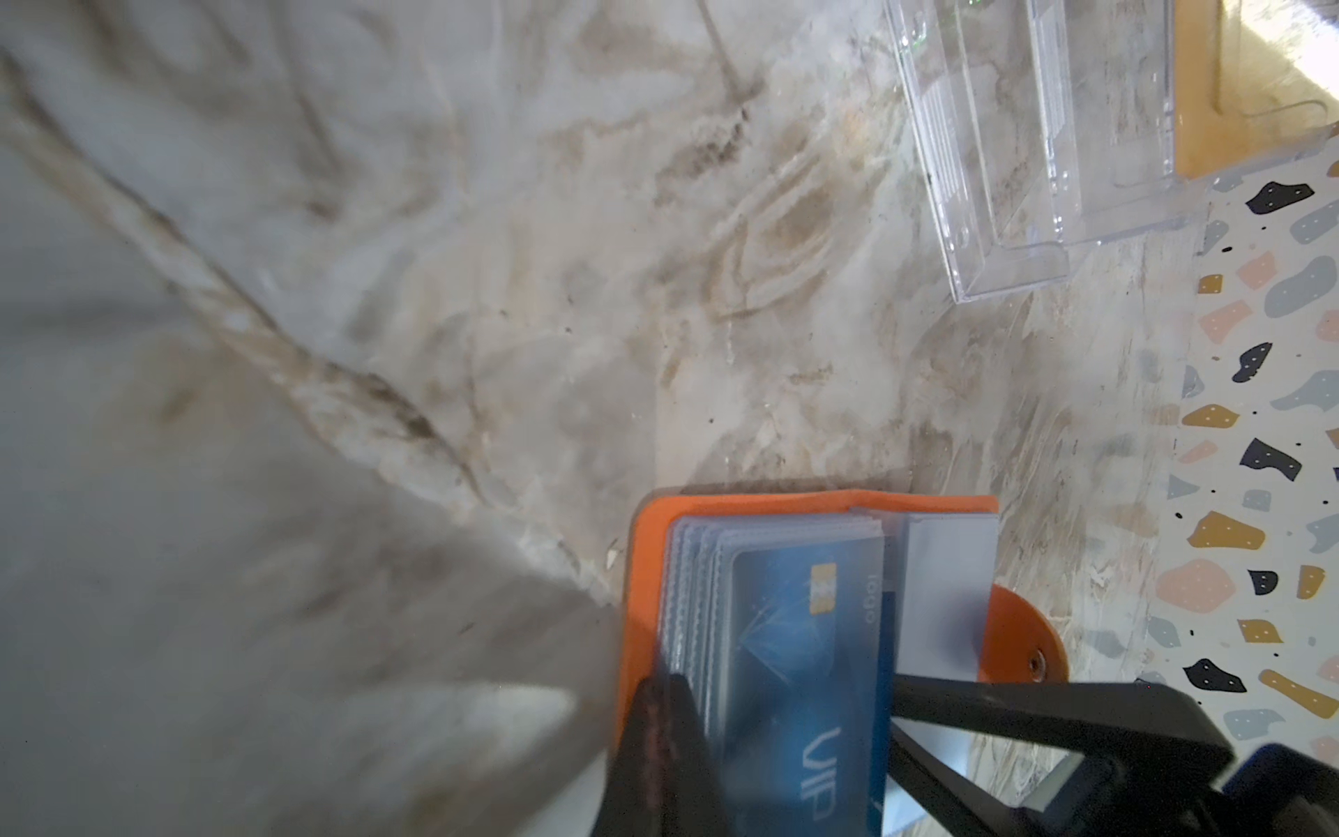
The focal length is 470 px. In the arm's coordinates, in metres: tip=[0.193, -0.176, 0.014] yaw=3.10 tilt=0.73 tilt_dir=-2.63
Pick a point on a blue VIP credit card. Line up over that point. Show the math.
Blue VIP credit card: pixel (797, 687)
Where the gripper would land: (635, 692)
Offset right in the picture ≈ 0.032 m
Offset up in the picture ≈ -0.003 m
Picture right, in the arm's axes = (cos(yaw), sin(yaw)) = (cos(3.10), sin(3.10)) = (-0.999, 0.042)
Picture up, in the arm's axes = (-sin(yaw), cos(yaw)) = (-0.042, -0.999)
Move = offset right * picture right + offset up * picture up = 0.032 * (-0.999, 0.042) + (-0.003) * (-0.042, -0.999) = (-0.032, 0.004) m
Goal = tip + move = (0.193, -0.176) + (-0.032, 0.004) = (0.161, -0.172) m
Length of the move = sqrt((-0.032)^2 + 0.004^2) = 0.032 m
Already lined up (within 0.02 m)? 0.032 >= 0.02, so no
